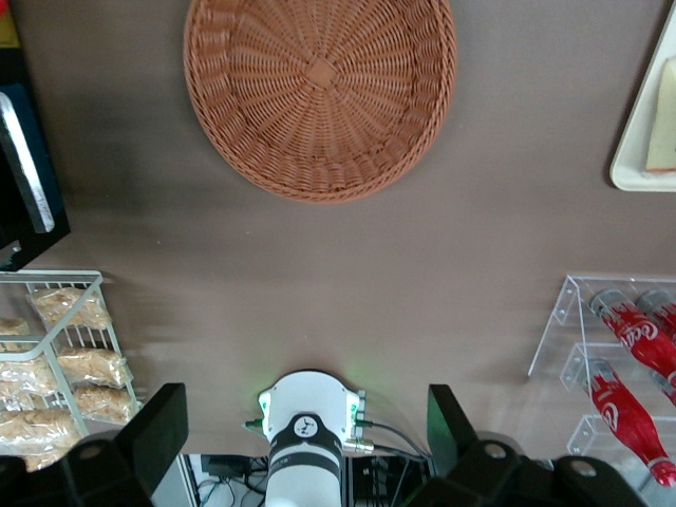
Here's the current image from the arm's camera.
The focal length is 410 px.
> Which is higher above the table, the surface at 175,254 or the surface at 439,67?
surface at 439,67
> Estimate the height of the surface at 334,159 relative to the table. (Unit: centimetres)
1.5
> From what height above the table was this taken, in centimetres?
53.3
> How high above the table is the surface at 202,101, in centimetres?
4.5
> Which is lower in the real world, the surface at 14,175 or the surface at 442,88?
surface at 442,88
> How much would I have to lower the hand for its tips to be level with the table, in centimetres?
41.9
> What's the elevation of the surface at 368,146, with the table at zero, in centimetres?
1.6
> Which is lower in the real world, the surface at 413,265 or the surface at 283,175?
surface at 413,265
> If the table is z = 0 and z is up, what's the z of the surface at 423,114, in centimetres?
4.1
